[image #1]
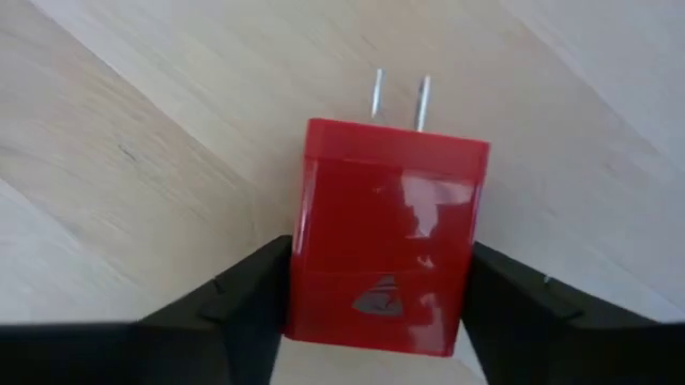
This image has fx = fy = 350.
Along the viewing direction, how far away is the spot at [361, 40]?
4.1 inches
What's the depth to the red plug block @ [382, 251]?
3.4 inches
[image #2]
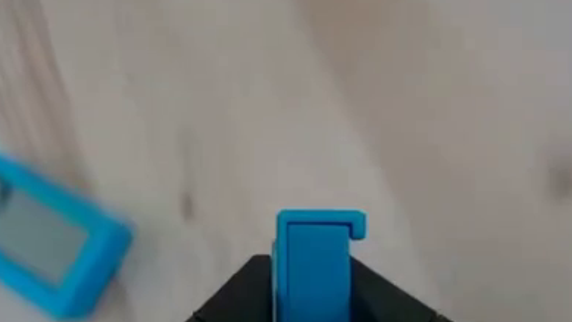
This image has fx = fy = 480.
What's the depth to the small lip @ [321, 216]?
3.4 inches
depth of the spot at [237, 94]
6.9 inches
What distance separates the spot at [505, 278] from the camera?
5.8 inches
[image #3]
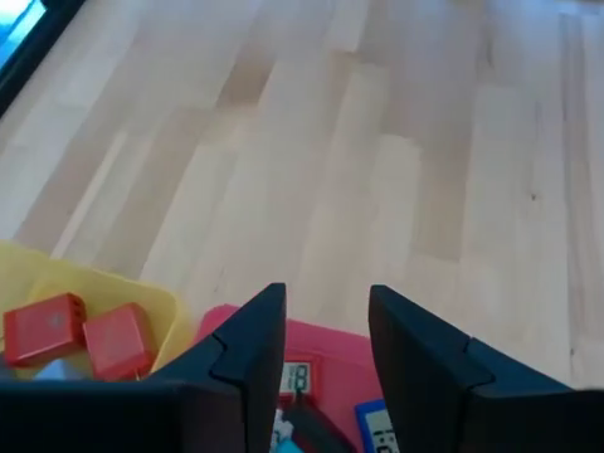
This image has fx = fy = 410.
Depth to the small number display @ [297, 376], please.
12.5 inches
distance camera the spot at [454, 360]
2.6 inches
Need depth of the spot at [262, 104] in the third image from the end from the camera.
4.1 inches
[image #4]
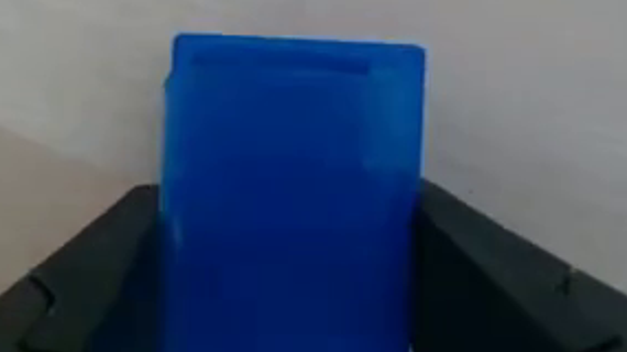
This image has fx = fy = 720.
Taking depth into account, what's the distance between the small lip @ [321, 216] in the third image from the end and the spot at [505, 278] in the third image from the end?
3.5 inches
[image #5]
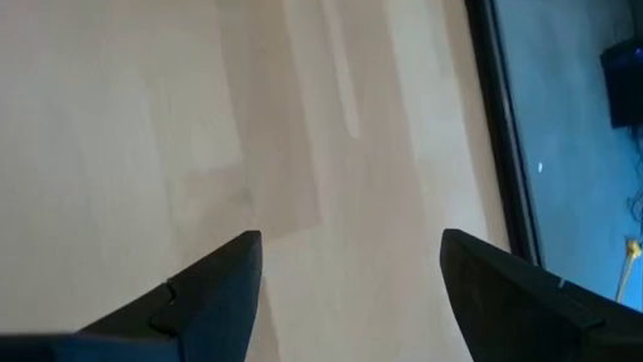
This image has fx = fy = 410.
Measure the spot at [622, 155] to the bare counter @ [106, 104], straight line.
110.9 inches
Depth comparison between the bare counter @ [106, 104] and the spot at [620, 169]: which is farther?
the spot at [620, 169]
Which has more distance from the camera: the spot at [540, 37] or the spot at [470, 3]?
the spot at [540, 37]
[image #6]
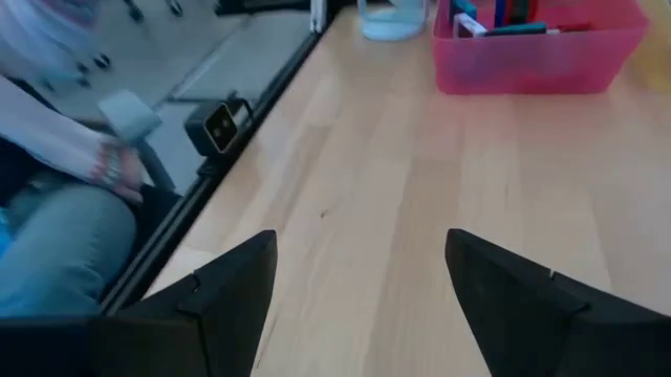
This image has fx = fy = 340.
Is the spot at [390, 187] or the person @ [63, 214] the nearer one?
the spot at [390, 187]
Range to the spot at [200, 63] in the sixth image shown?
103.9 inches
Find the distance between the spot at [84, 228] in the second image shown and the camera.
5.9 inches
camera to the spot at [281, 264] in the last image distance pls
10.7 inches
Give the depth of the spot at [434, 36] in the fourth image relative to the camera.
4.5 inches
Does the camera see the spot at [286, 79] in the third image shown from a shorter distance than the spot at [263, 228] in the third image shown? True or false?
false
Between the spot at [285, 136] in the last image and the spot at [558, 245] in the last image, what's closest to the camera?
the spot at [558, 245] in the last image
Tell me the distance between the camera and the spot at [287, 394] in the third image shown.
12.3 inches
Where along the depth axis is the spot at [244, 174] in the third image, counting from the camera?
16.5 inches
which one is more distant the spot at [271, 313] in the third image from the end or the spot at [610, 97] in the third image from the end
the spot at [610, 97] in the third image from the end
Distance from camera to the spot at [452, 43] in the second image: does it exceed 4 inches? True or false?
true
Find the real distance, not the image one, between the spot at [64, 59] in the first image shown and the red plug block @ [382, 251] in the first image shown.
4.3 inches
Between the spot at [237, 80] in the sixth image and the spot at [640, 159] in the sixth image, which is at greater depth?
the spot at [237, 80] in the sixth image
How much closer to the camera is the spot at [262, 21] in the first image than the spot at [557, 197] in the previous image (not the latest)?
73.2 inches
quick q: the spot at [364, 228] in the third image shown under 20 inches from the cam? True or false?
true
